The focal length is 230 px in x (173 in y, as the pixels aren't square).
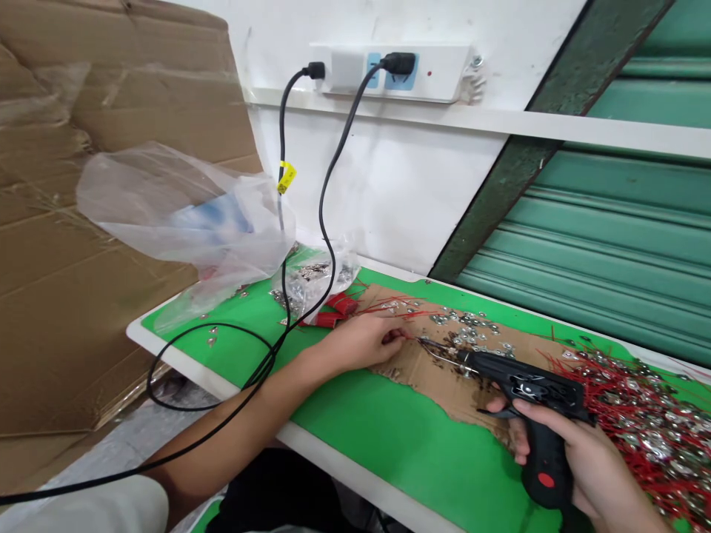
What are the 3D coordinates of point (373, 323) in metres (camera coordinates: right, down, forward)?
(0.024, 0.103, 0.312)

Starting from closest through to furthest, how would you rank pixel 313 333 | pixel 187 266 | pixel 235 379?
1. pixel 235 379
2. pixel 313 333
3. pixel 187 266

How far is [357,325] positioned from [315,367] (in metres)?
0.083

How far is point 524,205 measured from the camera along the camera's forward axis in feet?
1.098

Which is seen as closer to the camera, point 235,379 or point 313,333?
point 235,379

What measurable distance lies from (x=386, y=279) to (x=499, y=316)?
8.83 inches

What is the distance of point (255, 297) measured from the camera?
43.4cm

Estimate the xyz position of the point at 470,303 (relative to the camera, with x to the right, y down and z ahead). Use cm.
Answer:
(21.7, 9.2, 43.4)

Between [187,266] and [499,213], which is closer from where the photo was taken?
[499,213]

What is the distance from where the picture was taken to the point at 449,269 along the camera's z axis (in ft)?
1.568

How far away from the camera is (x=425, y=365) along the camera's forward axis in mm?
338

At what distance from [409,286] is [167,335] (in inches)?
17.15

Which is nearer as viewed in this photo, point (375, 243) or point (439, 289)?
point (439, 289)

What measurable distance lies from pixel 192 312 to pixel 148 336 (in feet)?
0.241

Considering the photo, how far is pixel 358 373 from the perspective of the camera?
1.074ft

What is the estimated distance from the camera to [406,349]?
0.359 metres

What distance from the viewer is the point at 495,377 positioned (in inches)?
10.91

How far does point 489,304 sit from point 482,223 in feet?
0.675

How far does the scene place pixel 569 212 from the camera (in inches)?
12.56

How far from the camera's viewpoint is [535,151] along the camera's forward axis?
265 millimetres

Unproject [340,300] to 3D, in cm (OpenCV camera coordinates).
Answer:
(-2.6, 7.8, 39.5)

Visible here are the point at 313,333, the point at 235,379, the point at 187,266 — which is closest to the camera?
the point at 235,379

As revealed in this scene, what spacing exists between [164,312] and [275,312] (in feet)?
0.641
